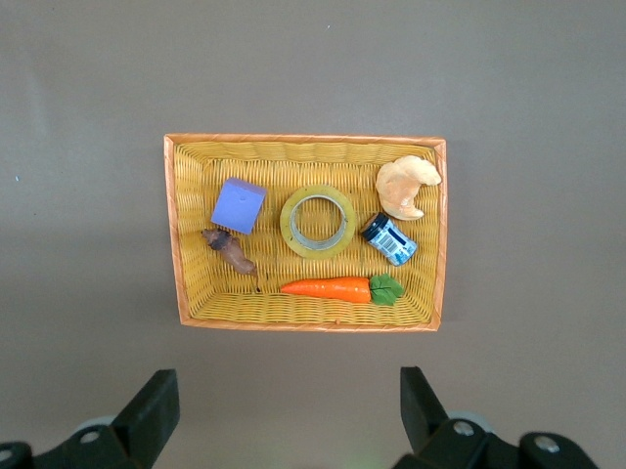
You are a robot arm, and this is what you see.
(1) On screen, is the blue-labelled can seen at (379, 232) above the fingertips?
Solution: yes
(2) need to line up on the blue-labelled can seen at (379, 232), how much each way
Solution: 0.108 metres right and 0.020 metres up
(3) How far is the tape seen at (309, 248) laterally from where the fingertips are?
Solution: 0.006 metres right
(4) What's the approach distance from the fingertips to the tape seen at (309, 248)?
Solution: 0.403 metres
